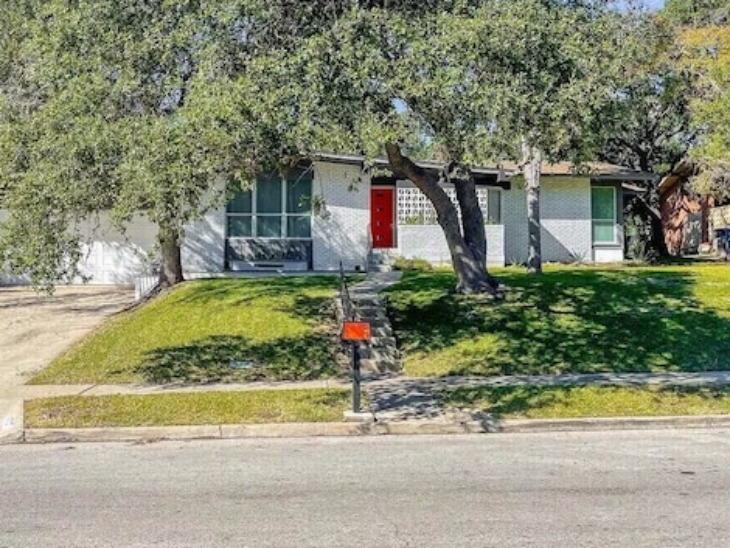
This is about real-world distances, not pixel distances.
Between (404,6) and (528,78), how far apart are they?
253 centimetres

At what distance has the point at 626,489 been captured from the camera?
766 centimetres

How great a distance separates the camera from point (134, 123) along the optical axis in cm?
1145

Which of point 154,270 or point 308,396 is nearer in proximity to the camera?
point 308,396

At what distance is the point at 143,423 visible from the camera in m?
11.0

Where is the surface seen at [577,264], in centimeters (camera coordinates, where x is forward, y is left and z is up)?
(2985, -716, 33)

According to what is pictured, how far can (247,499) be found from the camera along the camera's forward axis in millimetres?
7357

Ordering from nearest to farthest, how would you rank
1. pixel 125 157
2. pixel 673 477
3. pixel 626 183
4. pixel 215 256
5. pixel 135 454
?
pixel 673 477, pixel 135 454, pixel 125 157, pixel 215 256, pixel 626 183

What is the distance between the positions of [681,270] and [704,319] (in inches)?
325

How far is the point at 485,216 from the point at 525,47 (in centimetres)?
1699

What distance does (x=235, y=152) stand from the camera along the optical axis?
11.7 metres

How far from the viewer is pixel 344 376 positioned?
14.0m

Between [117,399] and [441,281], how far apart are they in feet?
32.6

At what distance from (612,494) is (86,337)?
1266 cm

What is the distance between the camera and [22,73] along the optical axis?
1883 cm

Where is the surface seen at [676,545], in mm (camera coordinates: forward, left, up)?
(5932, -2049, -1791)

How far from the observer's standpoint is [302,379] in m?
13.8

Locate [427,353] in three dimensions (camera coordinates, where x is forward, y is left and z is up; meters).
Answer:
(15.18, -1.08, -1.37)

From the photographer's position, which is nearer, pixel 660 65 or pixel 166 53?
pixel 166 53

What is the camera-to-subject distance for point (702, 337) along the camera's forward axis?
16.1 m

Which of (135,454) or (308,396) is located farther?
(308,396)

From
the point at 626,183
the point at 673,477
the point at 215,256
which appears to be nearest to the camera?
the point at 673,477

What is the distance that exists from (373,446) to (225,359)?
5.48 meters
